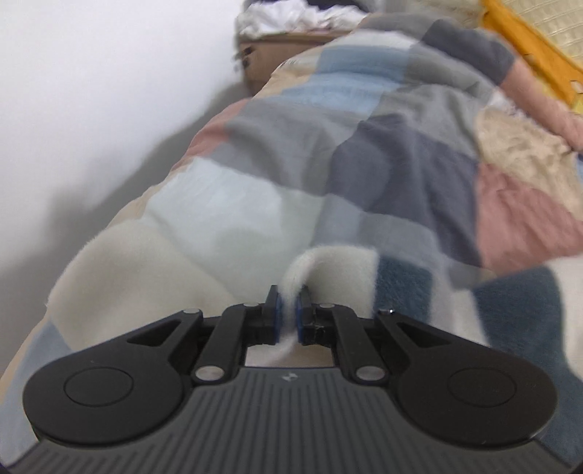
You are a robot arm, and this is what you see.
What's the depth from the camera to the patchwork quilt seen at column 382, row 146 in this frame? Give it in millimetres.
~273 millimetres
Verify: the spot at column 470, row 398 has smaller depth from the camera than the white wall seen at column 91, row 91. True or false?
True
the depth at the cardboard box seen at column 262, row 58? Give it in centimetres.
~77.9 centimetres
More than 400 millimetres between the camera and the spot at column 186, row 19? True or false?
True
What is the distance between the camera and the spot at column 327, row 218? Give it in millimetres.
~226 millimetres
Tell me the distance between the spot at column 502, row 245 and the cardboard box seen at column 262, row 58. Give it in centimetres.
~86.0 centimetres
